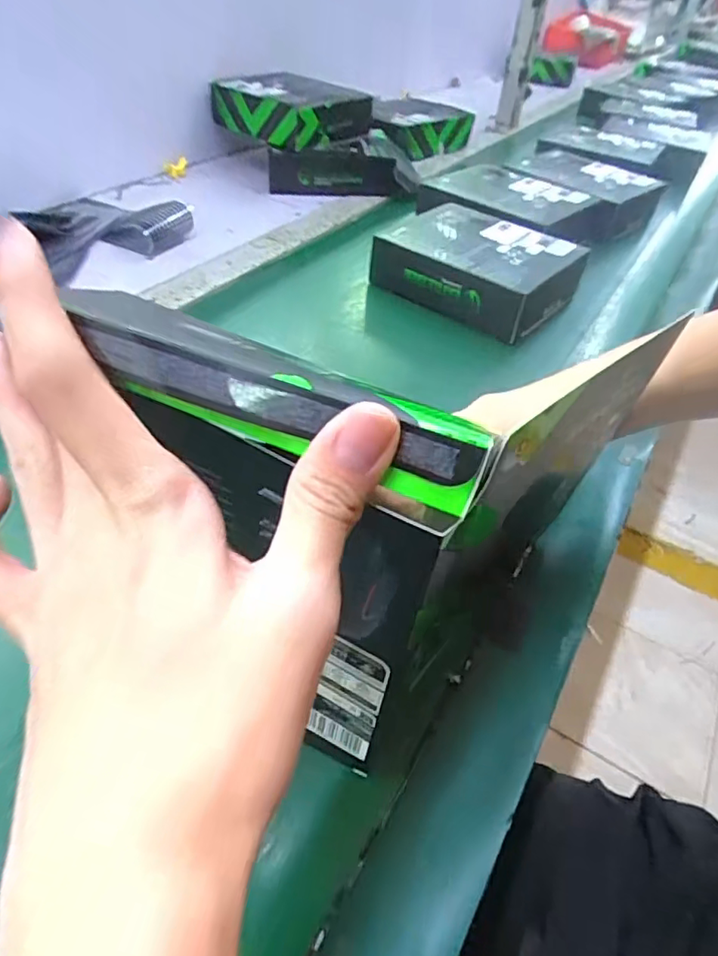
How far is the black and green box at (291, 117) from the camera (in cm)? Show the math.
Edges: (210, 100), (371, 122)
Real span ≈ 22.5 cm
Span in the image = √((371 − 210)² + (122 − 100)²) = 162 px
Focal length ≈ 580 px
Distance from the camera = focal length × real span / span in the image = 580 × 22.5 / 162 = 80.6 cm
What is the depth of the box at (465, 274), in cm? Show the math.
Edges: (373, 238), (568, 303)
Real span ≈ 22.3 cm
Span in the image = √((568 − 373)² + (303 − 238)²) = 206 px
Distance from the camera = focal length × real span / span in the image = 580 × 22.3 / 206 = 62.8 cm
